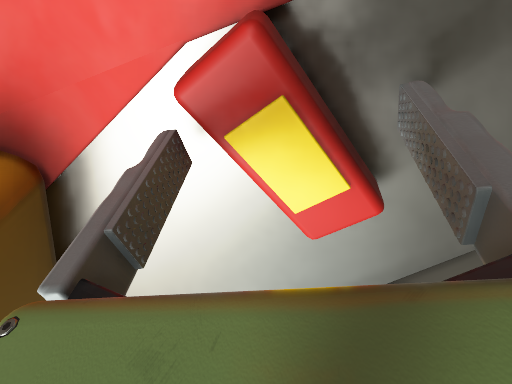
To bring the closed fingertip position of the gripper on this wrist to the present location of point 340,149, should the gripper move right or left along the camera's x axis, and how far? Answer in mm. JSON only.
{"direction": "right", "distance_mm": 27}

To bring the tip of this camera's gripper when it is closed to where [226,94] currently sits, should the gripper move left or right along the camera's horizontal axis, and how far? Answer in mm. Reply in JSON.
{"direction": "left", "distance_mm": 25}

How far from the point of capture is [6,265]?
0.606ft

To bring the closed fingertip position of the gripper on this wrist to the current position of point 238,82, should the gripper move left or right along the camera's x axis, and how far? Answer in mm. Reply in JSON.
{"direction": "left", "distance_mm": 20}

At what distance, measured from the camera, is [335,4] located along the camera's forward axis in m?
0.12

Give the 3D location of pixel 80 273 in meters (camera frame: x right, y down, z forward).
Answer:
(-0.052, 0.024, 0.086)

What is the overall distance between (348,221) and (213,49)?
0.368ft

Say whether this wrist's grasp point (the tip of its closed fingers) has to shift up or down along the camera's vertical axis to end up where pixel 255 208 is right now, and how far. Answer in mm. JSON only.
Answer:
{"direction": "down", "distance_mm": 43}

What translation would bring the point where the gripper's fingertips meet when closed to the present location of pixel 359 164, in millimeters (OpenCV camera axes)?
(40, 17, 6)

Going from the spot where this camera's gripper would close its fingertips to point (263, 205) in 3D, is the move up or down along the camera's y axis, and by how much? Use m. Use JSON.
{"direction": "down", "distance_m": 0.040}

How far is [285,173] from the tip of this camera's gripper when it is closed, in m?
0.02

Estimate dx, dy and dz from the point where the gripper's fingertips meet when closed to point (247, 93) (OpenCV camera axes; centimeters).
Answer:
(-1.6, -1.1, -2.0)

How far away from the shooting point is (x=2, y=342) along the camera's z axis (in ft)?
0.18

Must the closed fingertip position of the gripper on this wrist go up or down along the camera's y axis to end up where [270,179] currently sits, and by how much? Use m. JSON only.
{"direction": "down", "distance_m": 0.024}

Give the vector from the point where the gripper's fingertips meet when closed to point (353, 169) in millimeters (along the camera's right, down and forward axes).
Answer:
(35, 20, 1)

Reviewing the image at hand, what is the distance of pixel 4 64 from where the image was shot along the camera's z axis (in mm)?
150

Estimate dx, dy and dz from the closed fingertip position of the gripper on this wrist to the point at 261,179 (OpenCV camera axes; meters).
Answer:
(-0.010, 0.024, 0.009)

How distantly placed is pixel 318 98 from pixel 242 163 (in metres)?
0.05

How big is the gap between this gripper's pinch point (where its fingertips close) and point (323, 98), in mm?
30
